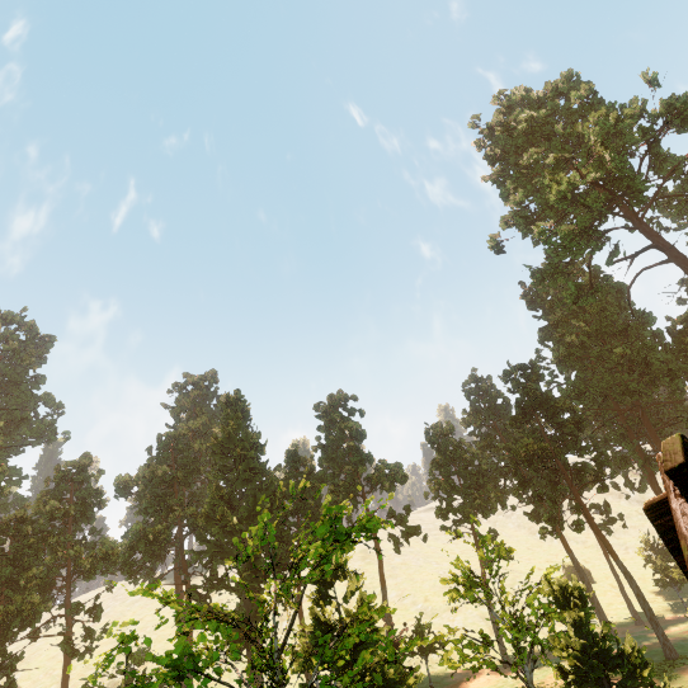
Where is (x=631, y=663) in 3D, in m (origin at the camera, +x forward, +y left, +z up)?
(15.63, -11.32, -12.52)

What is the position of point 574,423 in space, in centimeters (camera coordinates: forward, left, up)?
(3389, -1980, -677)

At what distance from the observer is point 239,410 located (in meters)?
51.4

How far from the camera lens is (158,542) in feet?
143

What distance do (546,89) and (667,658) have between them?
4701 centimetres

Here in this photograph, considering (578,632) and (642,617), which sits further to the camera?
(642,617)

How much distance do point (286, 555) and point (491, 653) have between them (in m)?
23.6

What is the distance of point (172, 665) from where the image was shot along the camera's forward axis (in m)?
12.3

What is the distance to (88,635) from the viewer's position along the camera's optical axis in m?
37.4

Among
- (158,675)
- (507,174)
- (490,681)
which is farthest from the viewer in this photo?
(507,174)

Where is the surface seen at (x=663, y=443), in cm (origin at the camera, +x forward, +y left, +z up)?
(296, -242, -75)

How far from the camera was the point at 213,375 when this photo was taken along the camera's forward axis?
65.6 metres

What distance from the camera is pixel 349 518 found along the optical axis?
47.9 m

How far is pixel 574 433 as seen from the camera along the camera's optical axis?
112ft

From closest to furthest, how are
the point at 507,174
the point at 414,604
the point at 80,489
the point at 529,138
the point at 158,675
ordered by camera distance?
the point at 158,675
the point at 529,138
the point at 507,174
the point at 80,489
the point at 414,604

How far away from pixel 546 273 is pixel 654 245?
8854mm

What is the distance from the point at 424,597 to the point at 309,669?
44282 mm

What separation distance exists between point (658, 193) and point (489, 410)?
28.8 metres

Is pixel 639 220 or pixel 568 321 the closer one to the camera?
pixel 639 220

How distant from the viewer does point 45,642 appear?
7550 cm

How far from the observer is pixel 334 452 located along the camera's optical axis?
50.5 m

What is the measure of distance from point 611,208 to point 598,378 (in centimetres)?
1752

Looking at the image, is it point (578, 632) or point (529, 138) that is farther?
point (529, 138)
